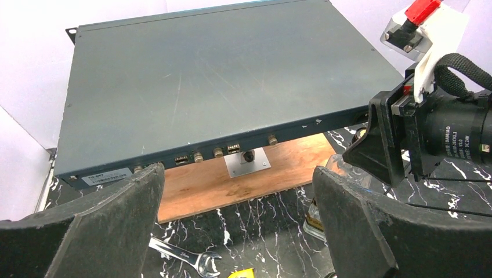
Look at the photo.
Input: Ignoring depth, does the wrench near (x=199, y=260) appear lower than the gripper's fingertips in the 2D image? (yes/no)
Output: yes
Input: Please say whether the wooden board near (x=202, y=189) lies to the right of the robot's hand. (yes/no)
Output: no
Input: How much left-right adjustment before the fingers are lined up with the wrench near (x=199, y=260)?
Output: left: 7.8 cm
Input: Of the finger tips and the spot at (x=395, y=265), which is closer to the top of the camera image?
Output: the finger tips
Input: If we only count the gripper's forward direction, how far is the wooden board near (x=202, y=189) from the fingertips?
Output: 19.5 cm
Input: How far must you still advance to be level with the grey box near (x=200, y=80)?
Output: 19.3 cm
